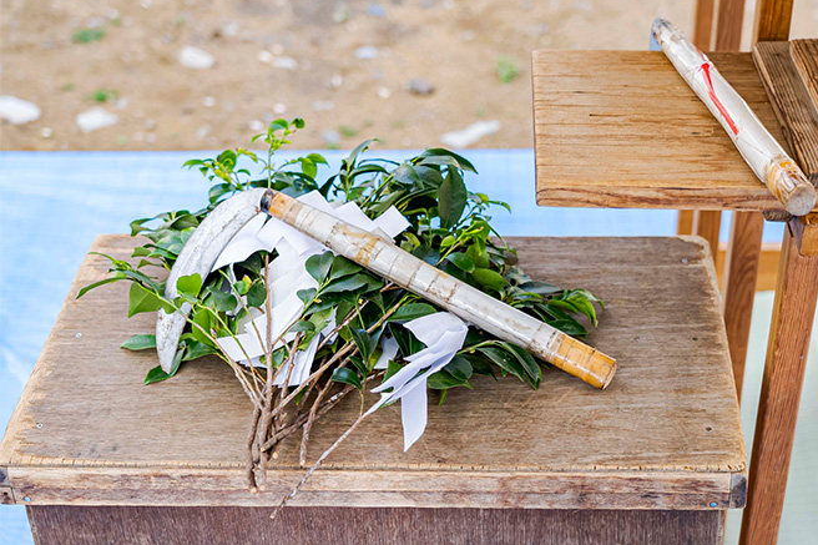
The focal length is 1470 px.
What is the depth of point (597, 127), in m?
1.353
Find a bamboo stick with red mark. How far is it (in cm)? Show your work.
Location: (737, 120)
Edges: (655, 20), (809, 210)
Span in the image = sqrt((809 - 655)^2 + (210 - 20)^2) = 245 px
True span: about 21.6 cm
Distance = focal length * true span / span in the image = 1470 * 21.6 / 245 = 129.6 cm
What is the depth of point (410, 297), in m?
1.447
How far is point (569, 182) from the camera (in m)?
1.276
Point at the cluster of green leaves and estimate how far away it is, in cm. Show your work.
Location: (344, 279)
Edges: (109, 257), (599, 302)
Span in the image = sqrt((599 - 109)^2 + (302 - 257)^2) = 492 px
True span: about 49.7 cm
Distance = focal length * true span / span in the image = 1470 * 49.7 / 492 = 148.5 cm
